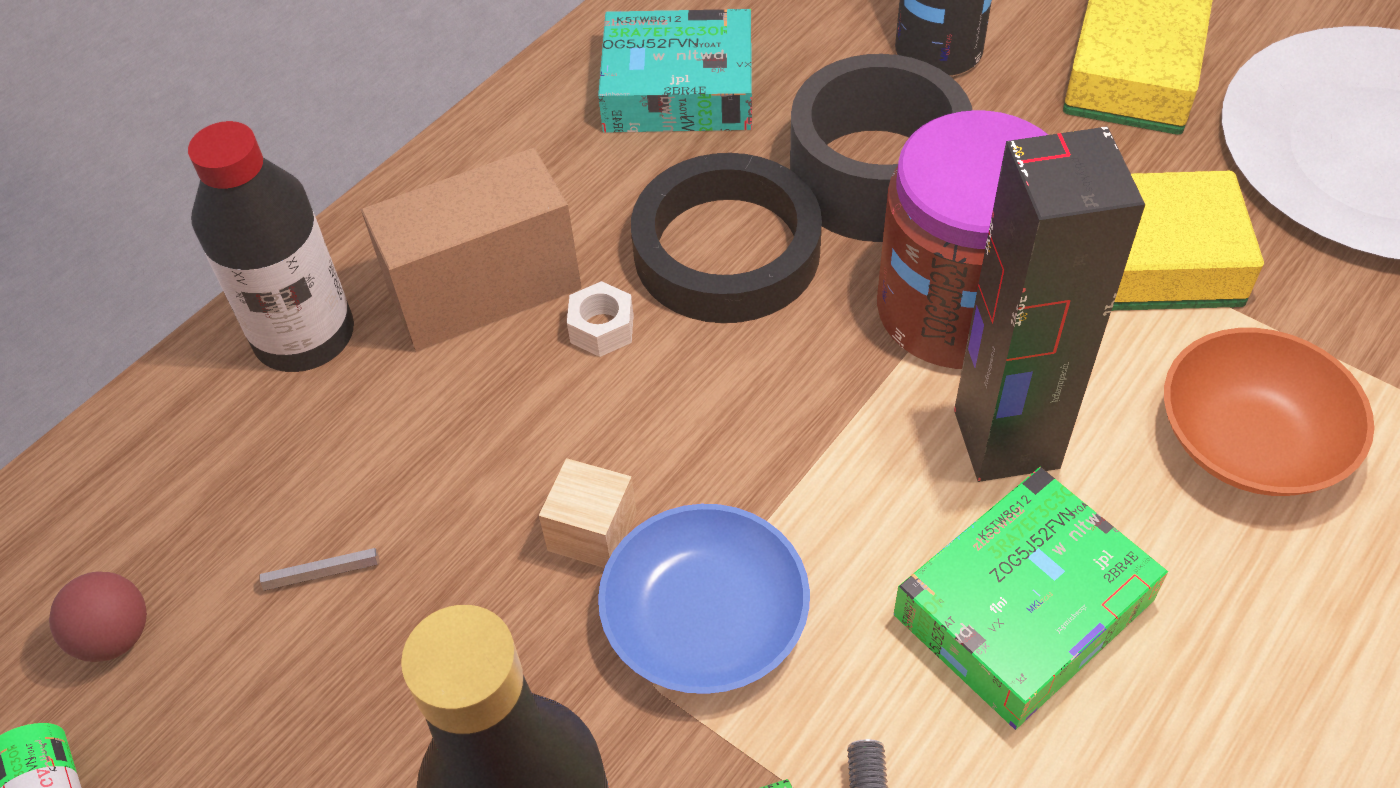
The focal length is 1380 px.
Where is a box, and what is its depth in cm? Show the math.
Location: (1044, 297)
Edges: (977, 291), (1109, 316)
Span in the image = sqrt((1109 - 977)^2 + (316 - 291)^2) = 134 px
Real span: about 5.9 cm
Distance = focal length * real span / span in the image = 1380 * 5.9 / 134 = 60.8 cm
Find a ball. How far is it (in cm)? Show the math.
Location: (97, 616)
Edges: (64, 650), (131, 583)
Span in the image = sqrt((131 - 64)^2 + (650 - 583)^2) = 95 px
Real span: about 3.9 cm
Distance = focal length * real span / span in the image = 1380 * 3.9 / 95 = 56.7 cm
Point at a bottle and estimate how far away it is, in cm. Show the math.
Location: (267, 251)
Edges: (213, 269), (316, 221)
Span in the image = sqrt((316 - 213)^2 + (269 - 221)^2) = 114 px
Real span: about 5.3 cm
Distance = focal length * real span / span in the image = 1380 * 5.3 / 114 = 64.2 cm
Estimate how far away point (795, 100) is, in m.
0.754
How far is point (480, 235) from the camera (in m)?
0.681
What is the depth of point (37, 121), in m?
2.199
